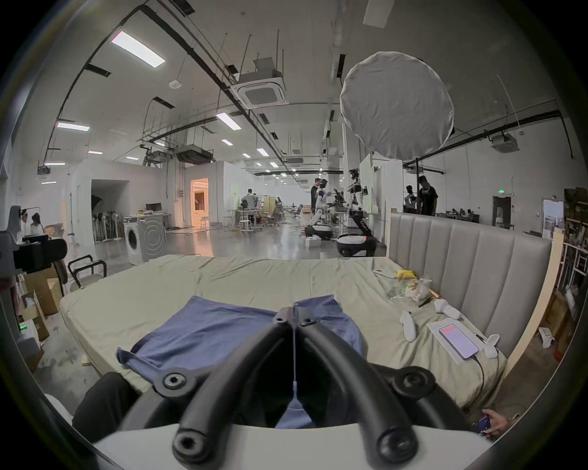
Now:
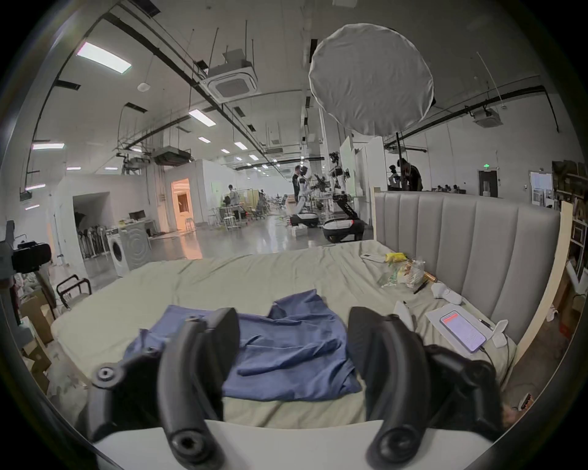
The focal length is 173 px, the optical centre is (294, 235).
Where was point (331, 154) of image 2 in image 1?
[351, 170]
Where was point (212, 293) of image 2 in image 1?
[234, 289]
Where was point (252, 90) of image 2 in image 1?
[280, 100]
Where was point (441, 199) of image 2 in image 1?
[450, 225]
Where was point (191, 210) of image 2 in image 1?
[207, 210]
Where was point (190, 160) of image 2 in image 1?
[212, 160]
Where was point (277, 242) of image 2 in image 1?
[289, 250]
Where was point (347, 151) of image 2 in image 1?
[367, 168]
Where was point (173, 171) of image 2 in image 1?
[194, 169]
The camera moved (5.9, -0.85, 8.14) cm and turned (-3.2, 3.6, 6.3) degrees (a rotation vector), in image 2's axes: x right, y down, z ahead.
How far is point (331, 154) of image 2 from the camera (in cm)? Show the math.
In image 1: (351, 170)
Lens distortion: too large to triangulate
Depth ≈ 273.9 cm
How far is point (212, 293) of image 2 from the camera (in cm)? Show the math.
In image 1: (234, 289)
Lens distortion: too large to triangulate
Depth ≈ 69.5 cm
